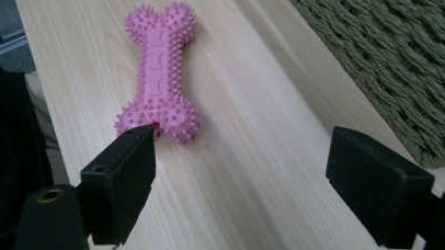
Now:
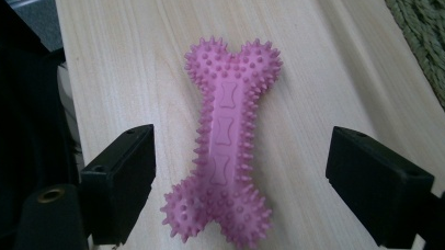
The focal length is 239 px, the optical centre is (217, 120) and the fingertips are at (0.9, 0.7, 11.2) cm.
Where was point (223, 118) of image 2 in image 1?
[154, 53]
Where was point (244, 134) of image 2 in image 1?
[172, 61]
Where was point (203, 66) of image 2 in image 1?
[137, 23]
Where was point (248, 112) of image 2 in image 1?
[173, 47]
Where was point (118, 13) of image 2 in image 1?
[72, 10]
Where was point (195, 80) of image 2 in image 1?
[134, 37]
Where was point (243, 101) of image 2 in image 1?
[169, 40]
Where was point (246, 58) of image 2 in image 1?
[167, 13]
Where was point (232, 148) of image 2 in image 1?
[163, 70]
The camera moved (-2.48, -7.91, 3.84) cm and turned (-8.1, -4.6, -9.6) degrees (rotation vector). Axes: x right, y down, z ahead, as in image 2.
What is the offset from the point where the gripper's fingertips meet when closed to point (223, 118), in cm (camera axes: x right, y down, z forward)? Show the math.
In image 1: (154, 53)
Lens distortion: small
With the camera's turn undone = (154, 53) rotated by (8.1, 4.6, 9.6) degrees = (187, 8)
Parallax in y = 8 - 118 = -110 px
Pixels from centre = 8 - 120 = -112 px
Depth = (focal length · move down - pixels from centre · move ahead) / parallax = (239 · (-7.91) - (-112) · 3.84) / (-110) = (-1890.49 - (-430.08)) / (-110) = -1460.41 / (-110) = 13.3 cm
Right of the camera = (x - centre x) · depth / focal length = (223 - 217) · 13.3 / 239 = 0.3 cm
Down from the camera = (y - centre y) · depth / focal length = (118 - 120) · 13.3 / 239 = -0.1 cm
Offset = (right, down, depth) - fingertips = (0.3, -0.1, 13.3) - (0.9, 0.7, 11.2) = (-0.6, -0.8, 2.1) cm
Between the fingers? no
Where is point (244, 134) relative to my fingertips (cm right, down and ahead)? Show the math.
In image 1: (172, 61)
Lens distortion: small
With the camera's turn undone = (172, 61) rotated by (8.1, 4.6, 9.6) degrees = (204, 19)
Parallax in y = 19 - 134 = -115 px
Pixels from centre = 19 - 120 = -101 px
Depth = (focal length · move down - pixels from centre · move ahead) / parallax = (239 · (-7.91) - (-101) · 3.84) / (-115) = (-1890.49 - (-387.84)) / (-115) = -1502.65 / (-115) = 13.1 cm
Right of the camera = (x - centre x) · depth / focal length = (244 - 217) · 13.1 / 239 = 1.5 cm
Down from the camera = (y - centre y) · depth / focal length = (134 - 120) · 13.1 / 239 = 0.8 cm
Offset = (right, down, depth) - fingertips = (1.5, 0.8, 13.1) - (0.9, 0.7, 11.2) = (0.6, 0.1, 1.9) cm
Between the fingers? no
